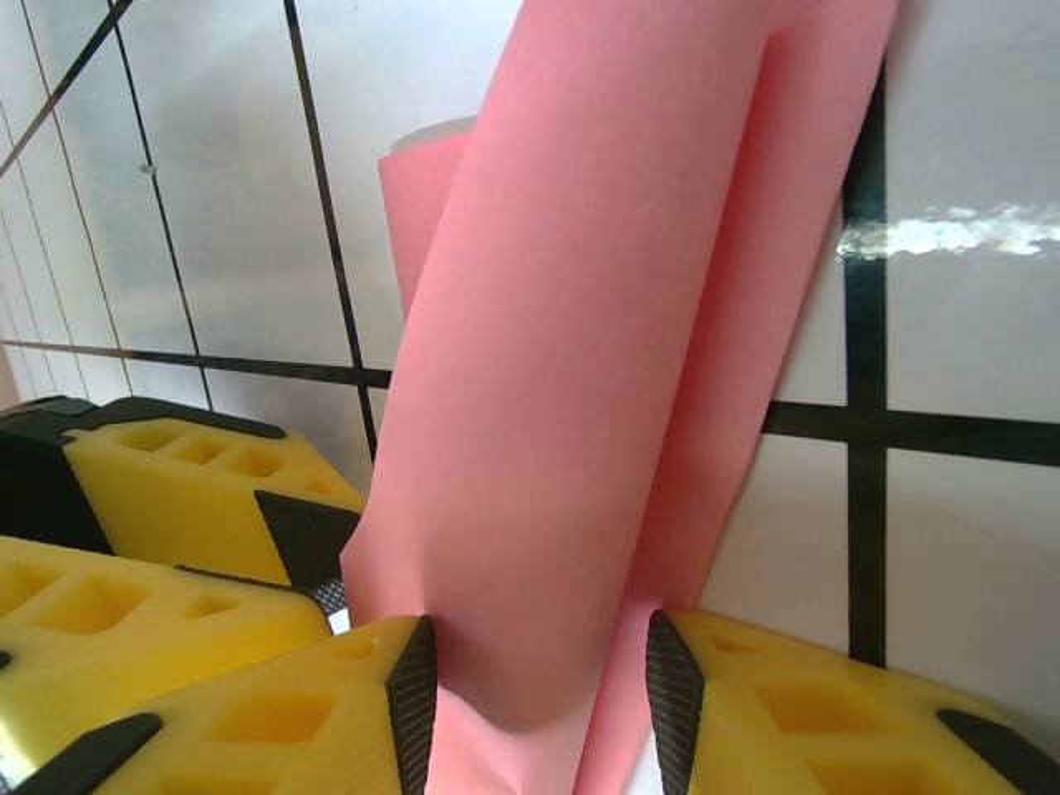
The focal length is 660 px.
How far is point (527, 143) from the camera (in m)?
0.068
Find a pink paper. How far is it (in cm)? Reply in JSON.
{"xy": [547, 340], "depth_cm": 7.4}
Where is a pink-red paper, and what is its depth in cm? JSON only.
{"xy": [825, 45], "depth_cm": 5.9}
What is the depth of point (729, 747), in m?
0.062
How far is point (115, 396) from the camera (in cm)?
30.7
